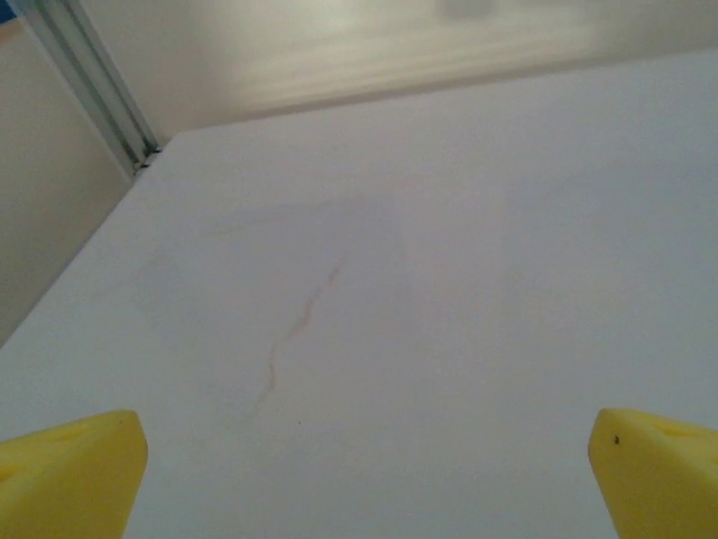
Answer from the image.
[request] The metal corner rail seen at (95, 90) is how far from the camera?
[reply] 17.0in
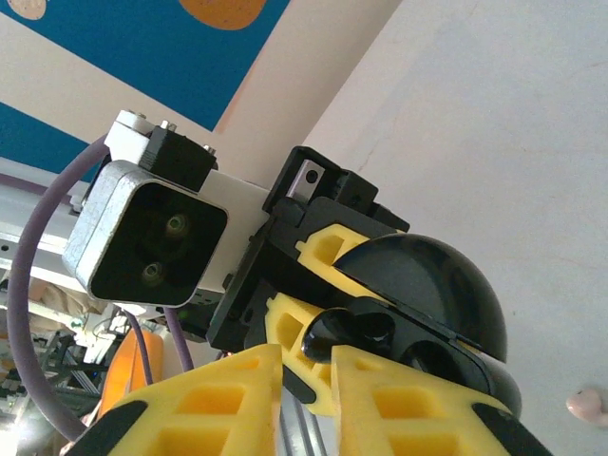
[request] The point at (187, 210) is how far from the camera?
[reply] 5.0in
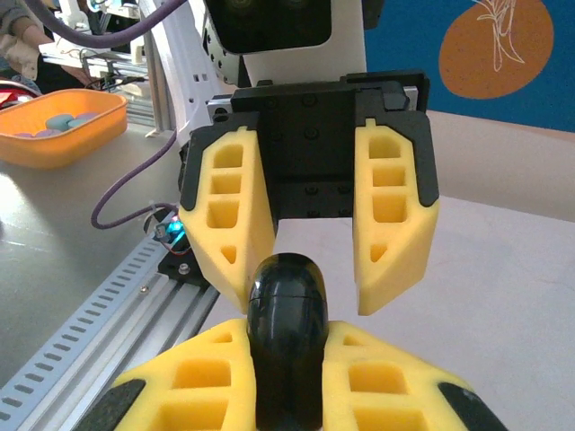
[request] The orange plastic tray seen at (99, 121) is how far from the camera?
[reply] 25.2in
